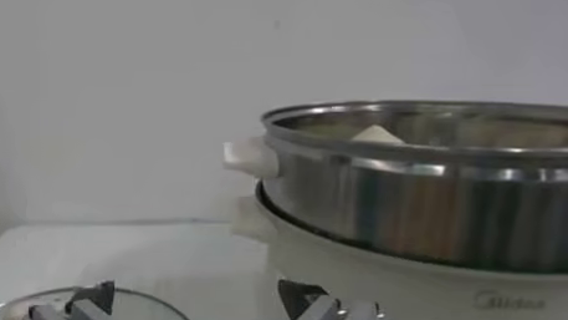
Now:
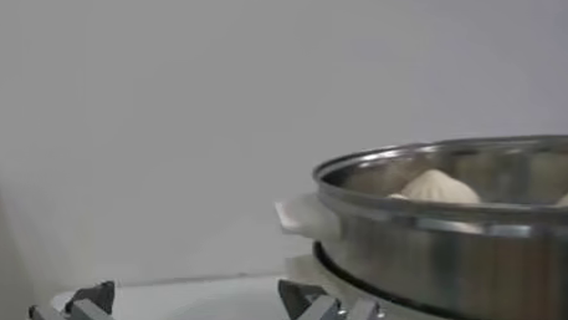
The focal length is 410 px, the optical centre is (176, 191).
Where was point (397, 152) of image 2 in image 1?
[344, 108]
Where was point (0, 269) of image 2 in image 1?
out of view
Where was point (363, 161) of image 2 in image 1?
[314, 113]
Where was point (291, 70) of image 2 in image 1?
[259, 20]
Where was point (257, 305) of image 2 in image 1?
[206, 248]
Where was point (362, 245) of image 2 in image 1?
[299, 183]
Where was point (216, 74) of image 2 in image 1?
[185, 16]
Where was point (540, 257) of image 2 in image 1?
[446, 194]
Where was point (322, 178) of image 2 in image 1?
[273, 123]
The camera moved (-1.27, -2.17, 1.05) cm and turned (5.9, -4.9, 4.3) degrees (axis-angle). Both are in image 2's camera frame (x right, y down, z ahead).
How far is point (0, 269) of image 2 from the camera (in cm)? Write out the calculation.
Match in image 1: out of view, so can't triangulate
Depth by eye ≈ 74.0 cm
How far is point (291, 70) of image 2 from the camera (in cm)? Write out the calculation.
Match in image 1: (259, 20)
Lens distortion: small
Without the rotation = (259, 20) rotated by (-5.9, 4.9, -4.3) degrees = (281, 58)
Parallax in y = 58 − 70 = -12 px
Pixels from centre = 58 − 191 = -133 px
Depth = (focal length × move down − pixels from centre × move ahead) / parallax = (410 × (-2.17) − (-133) × 1.05) / (-12) = (-889.7 − (-139.65)) / (-12) = -750.05 / (-12) = 62.5 cm
